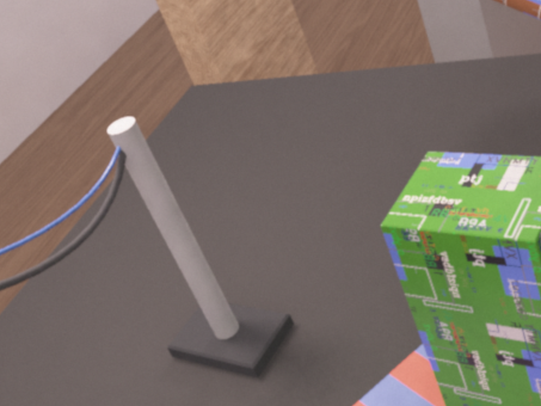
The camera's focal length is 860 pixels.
For this image, determine the depth of the box at <505, 291>. Use a full sentence.
In camera coordinates, the box at <505, 291> has a depth of 0.486 metres.

depth of pixel <141, 147>
Use a full sentence.
The estimated depth of pixel <141, 147> from the camera is 0.618 metres.

Is pixel <448, 342> in excess of 0.3 metres from the lens?
Yes.

